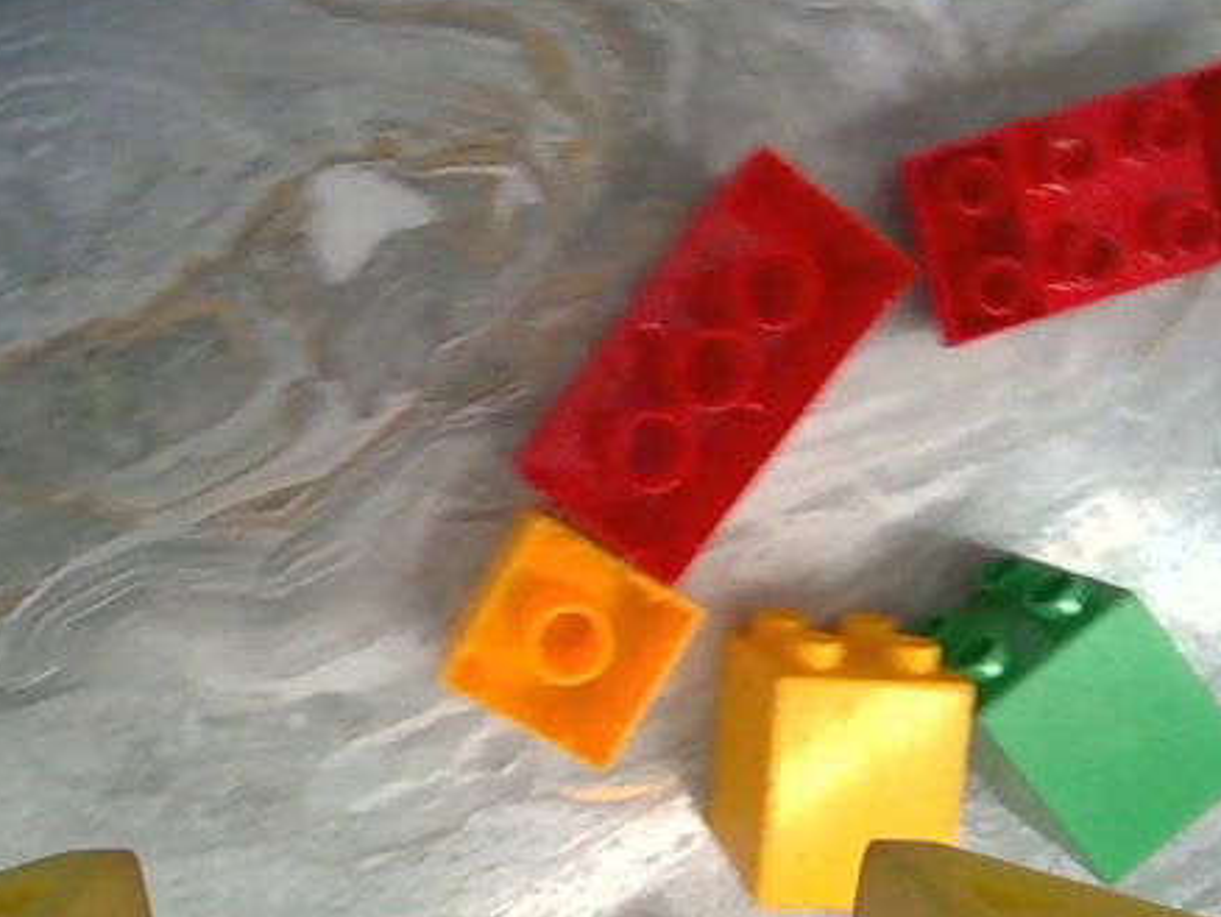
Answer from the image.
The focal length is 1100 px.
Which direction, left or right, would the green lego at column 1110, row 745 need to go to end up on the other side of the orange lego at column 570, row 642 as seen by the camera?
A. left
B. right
A
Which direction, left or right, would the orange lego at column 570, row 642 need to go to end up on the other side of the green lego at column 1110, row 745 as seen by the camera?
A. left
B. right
B
